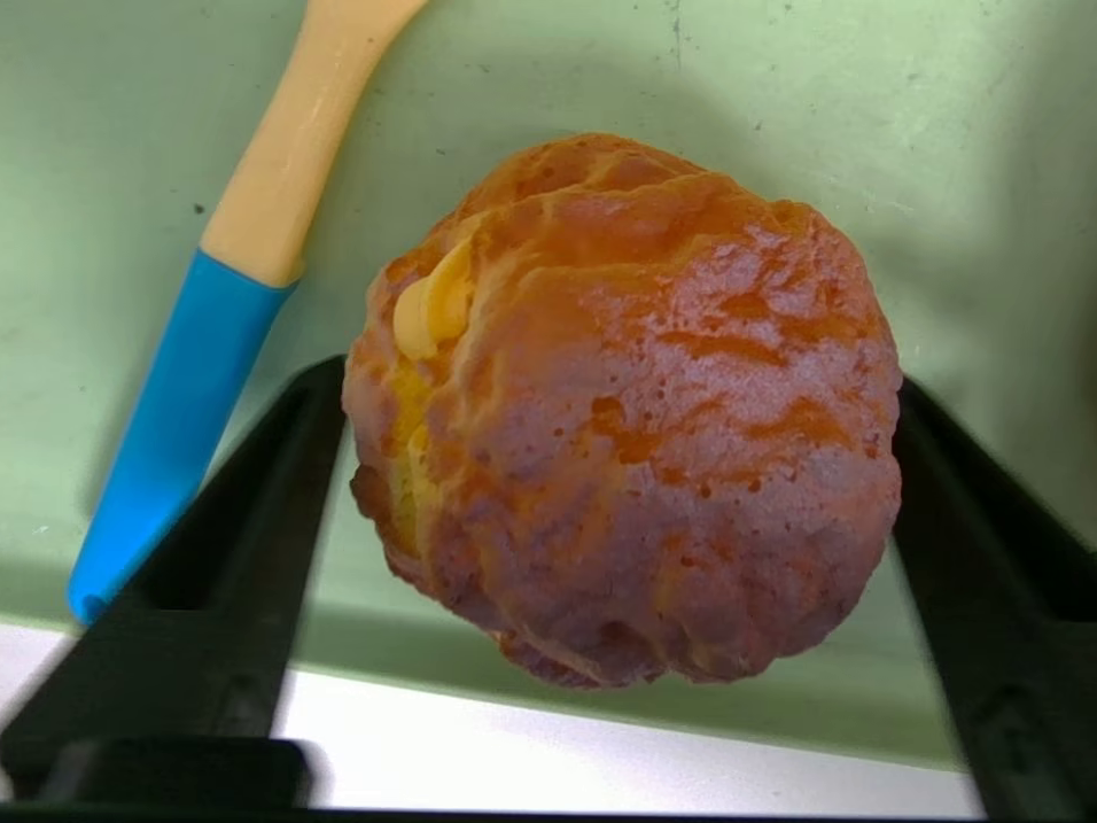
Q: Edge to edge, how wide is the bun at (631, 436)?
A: 6.1 centimetres
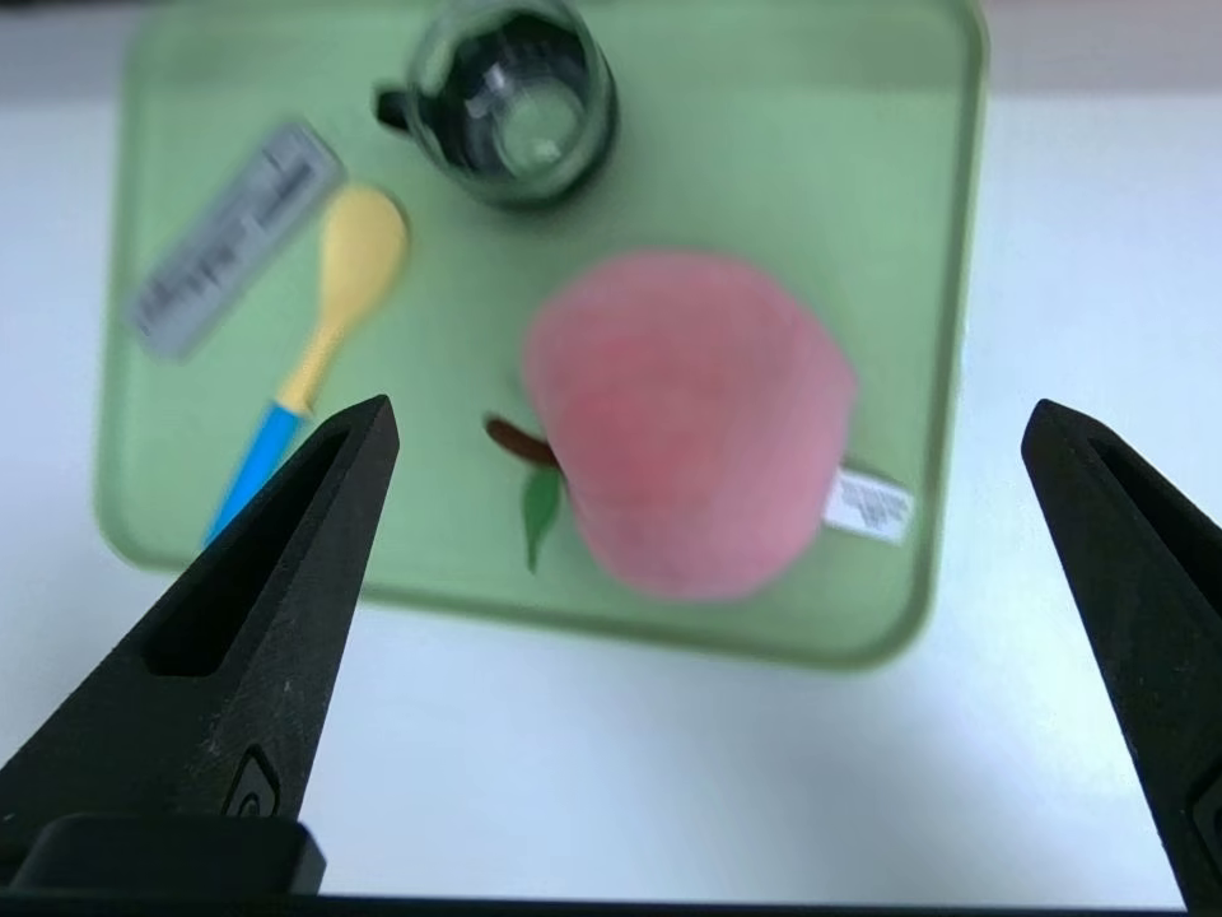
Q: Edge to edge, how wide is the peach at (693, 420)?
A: 10.9 centimetres
